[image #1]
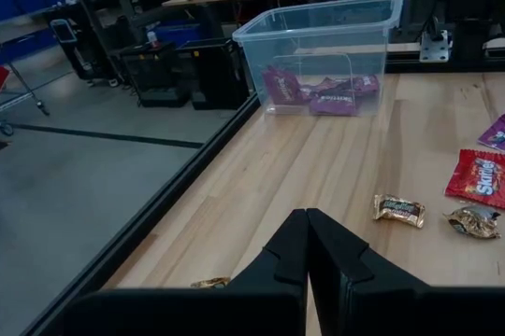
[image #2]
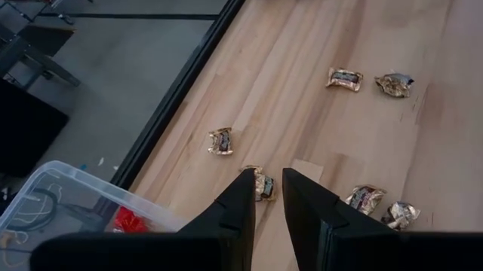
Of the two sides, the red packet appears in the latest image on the left.
